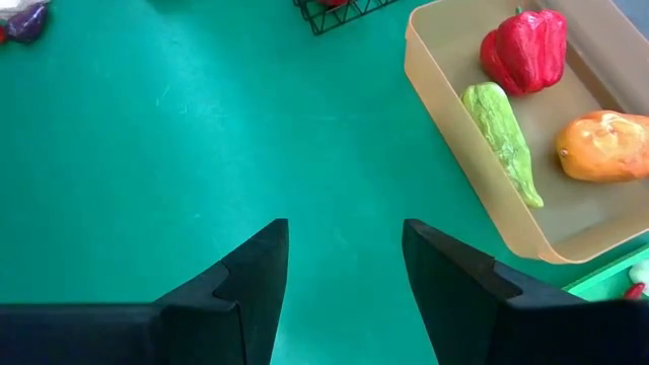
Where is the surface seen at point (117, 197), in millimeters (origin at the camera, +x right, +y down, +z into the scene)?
(-203, 17, 324)

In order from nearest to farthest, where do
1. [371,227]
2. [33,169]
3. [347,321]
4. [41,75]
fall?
[347,321] < [371,227] < [33,169] < [41,75]

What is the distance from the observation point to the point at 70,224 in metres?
0.32

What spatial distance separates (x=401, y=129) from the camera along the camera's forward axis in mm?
341

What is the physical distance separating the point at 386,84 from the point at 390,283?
0.21 m

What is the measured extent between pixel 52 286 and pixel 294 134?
26.5 cm

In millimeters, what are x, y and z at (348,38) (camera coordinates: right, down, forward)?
(30, -163, 378)

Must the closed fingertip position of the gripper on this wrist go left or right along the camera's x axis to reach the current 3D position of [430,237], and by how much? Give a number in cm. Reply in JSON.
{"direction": "right", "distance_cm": 2.0}

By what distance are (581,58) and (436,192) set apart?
21.9 centimetres

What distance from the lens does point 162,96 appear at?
358 millimetres

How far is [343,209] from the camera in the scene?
31.6 centimetres

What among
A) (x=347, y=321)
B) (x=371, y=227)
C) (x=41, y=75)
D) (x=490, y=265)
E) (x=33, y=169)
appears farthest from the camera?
(x=41, y=75)

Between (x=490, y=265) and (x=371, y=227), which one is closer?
(x=490, y=265)

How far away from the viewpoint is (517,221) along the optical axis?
26.4 centimetres

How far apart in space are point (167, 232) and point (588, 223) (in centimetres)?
39.5

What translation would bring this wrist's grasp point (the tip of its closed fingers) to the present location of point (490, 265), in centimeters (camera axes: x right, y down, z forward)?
(2.7, 0.1, -3.5)

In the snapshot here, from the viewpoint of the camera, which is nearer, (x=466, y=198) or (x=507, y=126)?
(x=507, y=126)

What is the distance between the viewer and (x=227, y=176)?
328mm

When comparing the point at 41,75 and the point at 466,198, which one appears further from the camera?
the point at 41,75

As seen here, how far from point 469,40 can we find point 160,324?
41.6 centimetres

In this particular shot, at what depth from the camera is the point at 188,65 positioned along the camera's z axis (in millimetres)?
370

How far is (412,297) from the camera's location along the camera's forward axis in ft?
0.95

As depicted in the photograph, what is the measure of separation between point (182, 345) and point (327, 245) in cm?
27.0

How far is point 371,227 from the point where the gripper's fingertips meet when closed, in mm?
205

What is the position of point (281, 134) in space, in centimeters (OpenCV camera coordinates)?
(-4.2, -4.7, 34.2)

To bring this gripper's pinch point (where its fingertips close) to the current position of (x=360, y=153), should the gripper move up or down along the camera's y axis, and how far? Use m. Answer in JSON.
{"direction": "up", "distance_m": 0.045}

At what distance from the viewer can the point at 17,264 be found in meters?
0.30
